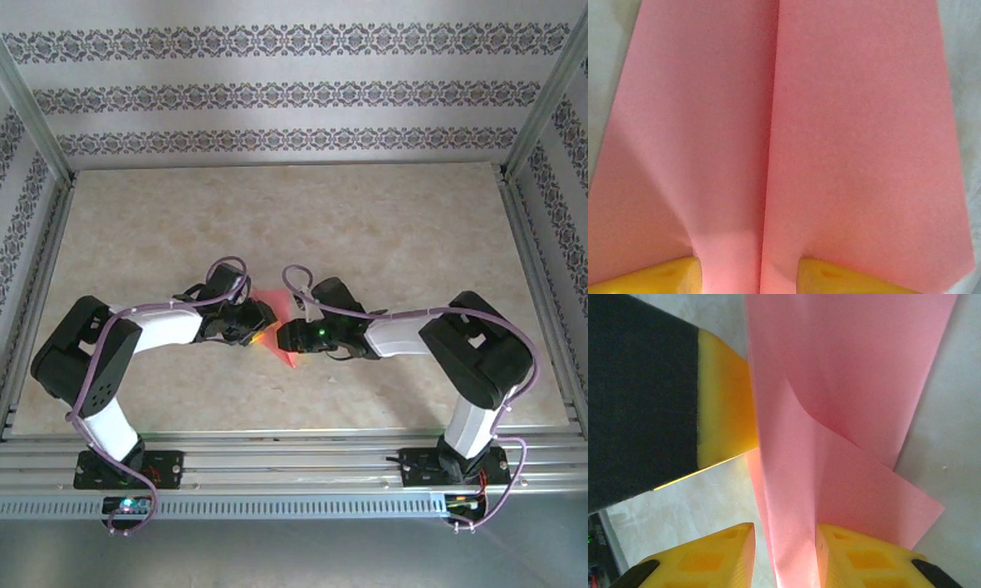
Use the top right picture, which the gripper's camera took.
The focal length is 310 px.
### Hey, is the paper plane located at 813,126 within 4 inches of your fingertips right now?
Yes

